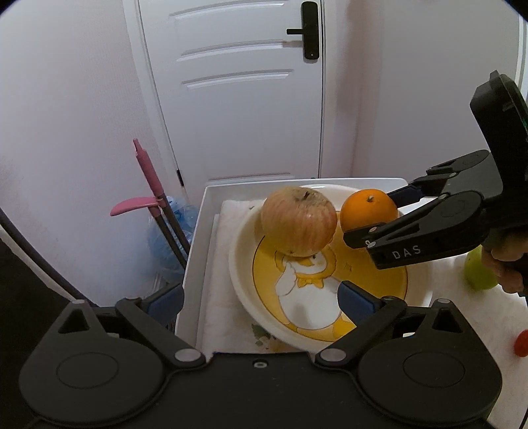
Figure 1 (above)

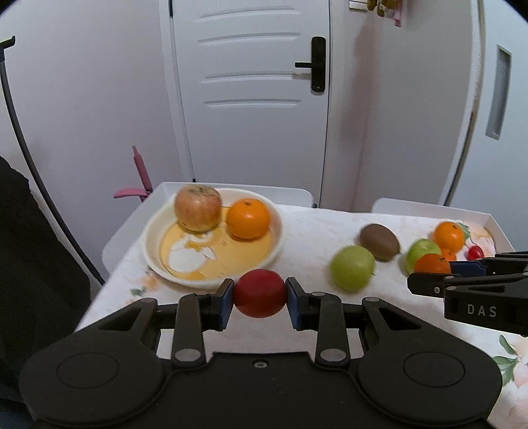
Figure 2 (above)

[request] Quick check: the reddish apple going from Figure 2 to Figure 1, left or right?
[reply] right
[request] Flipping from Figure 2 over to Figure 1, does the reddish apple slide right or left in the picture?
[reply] right
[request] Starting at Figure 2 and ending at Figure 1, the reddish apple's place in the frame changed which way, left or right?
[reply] right
